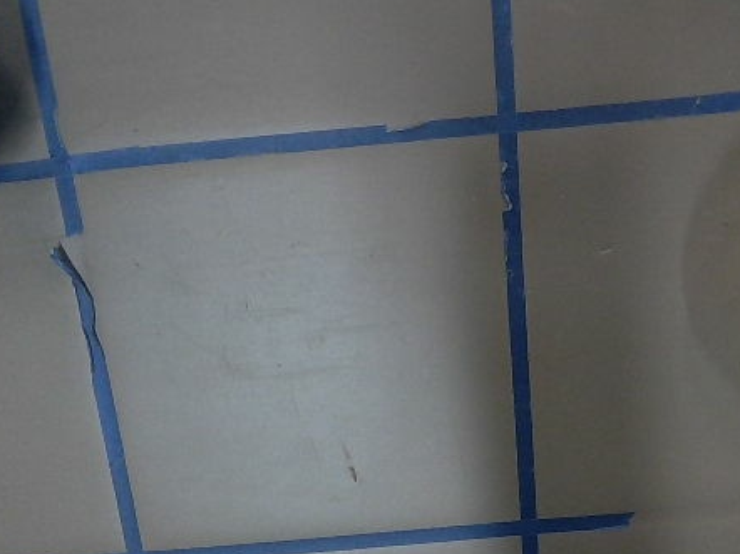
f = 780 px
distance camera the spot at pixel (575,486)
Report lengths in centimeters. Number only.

45.1

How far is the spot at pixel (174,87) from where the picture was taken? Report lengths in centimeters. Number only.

42.0

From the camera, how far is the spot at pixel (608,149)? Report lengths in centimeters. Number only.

41.4

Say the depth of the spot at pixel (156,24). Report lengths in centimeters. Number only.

41.5

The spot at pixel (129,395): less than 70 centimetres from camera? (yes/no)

yes

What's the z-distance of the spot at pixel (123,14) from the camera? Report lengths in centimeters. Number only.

41.4

